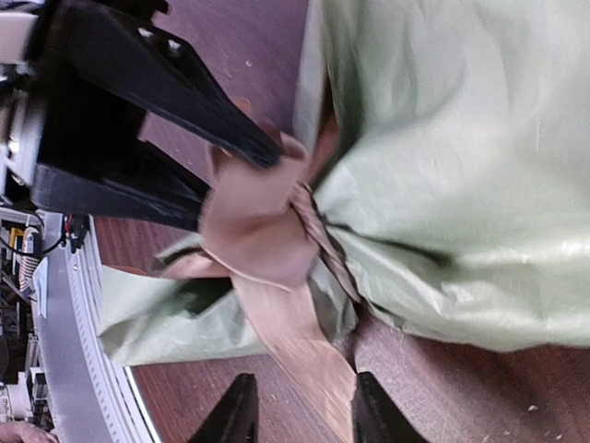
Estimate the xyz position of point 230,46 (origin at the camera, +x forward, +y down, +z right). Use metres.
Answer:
(0.246, -0.155, -0.062)

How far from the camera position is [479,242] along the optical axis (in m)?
0.076

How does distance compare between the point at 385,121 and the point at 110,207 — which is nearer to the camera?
the point at 110,207

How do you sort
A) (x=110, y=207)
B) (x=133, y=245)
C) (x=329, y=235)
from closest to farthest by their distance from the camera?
(x=110, y=207) → (x=329, y=235) → (x=133, y=245)

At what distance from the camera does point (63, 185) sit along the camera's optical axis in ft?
0.276

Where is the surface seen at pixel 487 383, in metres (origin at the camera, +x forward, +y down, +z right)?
(0.105, 0.070, 0.081)

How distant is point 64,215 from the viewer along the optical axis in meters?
0.461

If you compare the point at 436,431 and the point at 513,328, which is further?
the point at 436,431

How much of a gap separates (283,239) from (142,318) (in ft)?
0.256

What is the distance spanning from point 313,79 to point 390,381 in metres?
0.143

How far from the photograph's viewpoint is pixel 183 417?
0.677 feet

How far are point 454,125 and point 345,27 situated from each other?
0.098 meters

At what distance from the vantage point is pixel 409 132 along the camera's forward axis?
7.6cm

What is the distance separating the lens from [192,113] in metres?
0.085

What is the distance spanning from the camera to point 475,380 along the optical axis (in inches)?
4.26

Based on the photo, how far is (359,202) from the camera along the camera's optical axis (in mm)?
98

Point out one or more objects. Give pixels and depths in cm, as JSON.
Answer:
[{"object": "knot", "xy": [258, 231], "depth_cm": 10.3}]

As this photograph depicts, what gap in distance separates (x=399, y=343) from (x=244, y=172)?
0.332 feet
